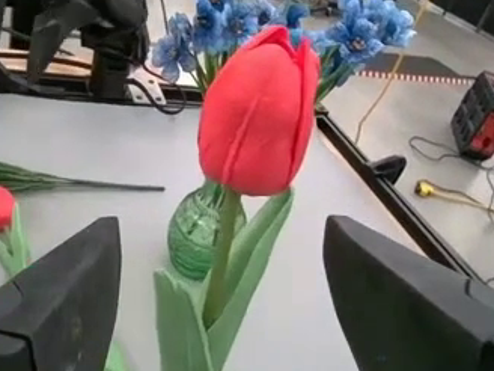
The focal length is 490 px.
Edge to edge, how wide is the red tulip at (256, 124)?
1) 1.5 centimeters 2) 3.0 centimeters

2

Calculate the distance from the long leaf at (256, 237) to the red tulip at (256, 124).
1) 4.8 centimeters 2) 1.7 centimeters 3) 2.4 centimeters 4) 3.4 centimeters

1

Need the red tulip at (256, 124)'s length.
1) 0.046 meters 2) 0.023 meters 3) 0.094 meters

1

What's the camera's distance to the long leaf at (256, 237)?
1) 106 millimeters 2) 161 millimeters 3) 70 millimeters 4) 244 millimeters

2

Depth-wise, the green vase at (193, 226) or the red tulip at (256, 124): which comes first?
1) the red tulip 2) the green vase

1

